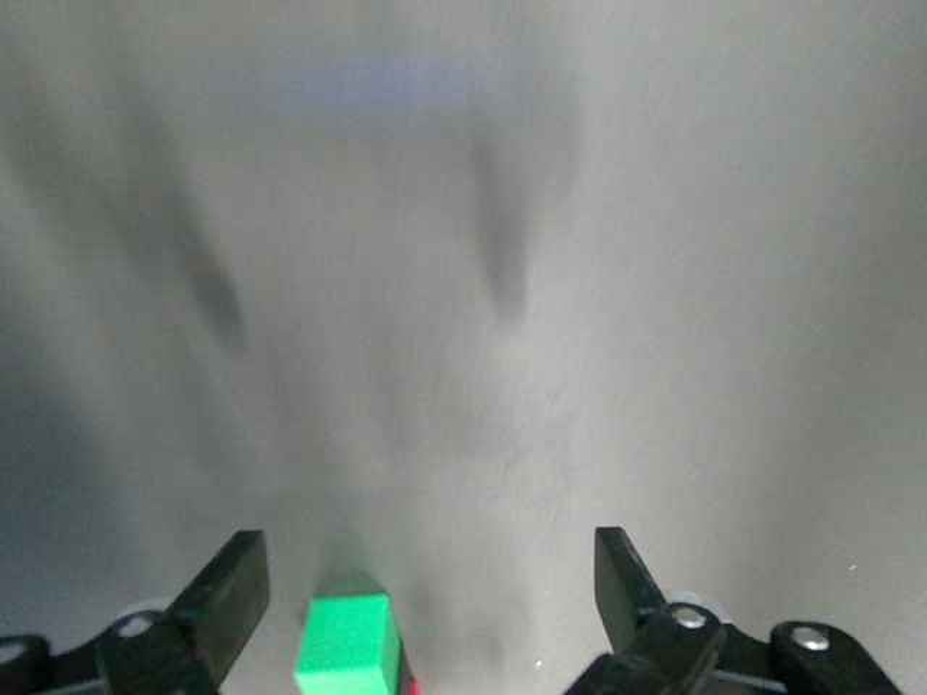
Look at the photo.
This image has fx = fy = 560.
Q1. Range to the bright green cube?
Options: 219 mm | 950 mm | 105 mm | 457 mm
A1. 219 mm

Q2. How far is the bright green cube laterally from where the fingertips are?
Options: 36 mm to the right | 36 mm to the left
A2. 36 mm to the left

